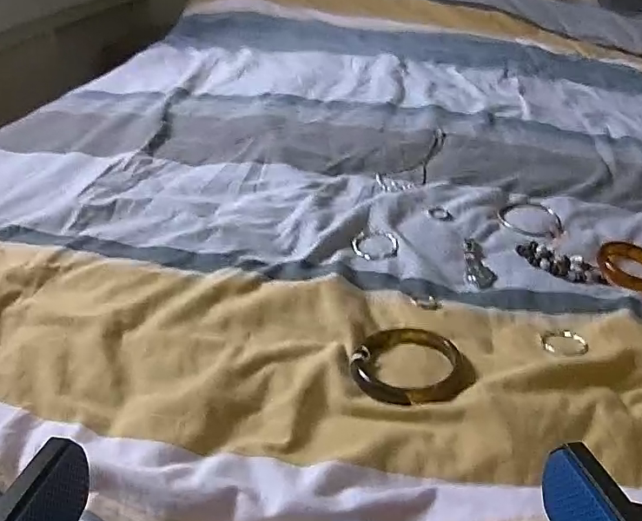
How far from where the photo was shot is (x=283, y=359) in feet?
1.210

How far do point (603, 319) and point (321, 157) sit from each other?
0.374 meters

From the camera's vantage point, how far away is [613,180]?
615mm

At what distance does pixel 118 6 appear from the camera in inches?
73.79

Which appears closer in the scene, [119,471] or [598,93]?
[119,471]

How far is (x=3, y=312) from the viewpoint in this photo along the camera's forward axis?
1.337ft

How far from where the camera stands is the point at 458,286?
43.6cm

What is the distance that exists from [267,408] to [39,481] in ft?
0.845

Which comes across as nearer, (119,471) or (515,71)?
(119,471)

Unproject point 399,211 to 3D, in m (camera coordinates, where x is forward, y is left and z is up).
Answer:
(0.530, -0.078, 0.049)

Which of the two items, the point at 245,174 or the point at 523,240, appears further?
the point at 245,174

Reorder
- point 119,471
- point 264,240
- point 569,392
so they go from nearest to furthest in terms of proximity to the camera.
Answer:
point 119,471, point 569,392, point 264,240

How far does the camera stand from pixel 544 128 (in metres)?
0.756

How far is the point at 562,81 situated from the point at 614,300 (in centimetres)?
77.6

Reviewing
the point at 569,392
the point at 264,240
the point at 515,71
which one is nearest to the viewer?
the point at 569,392

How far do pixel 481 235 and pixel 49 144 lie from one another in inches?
23.58

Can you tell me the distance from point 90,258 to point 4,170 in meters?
0.295

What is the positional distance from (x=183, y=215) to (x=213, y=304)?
13.8 centimetres

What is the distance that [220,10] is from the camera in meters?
1.420

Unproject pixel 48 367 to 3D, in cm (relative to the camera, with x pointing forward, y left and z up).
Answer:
(36.1, 20.6, -7.9)

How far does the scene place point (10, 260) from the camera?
1.508 ft

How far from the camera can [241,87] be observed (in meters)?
0.878

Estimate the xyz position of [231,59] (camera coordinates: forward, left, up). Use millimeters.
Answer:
(1059, 186, 423)
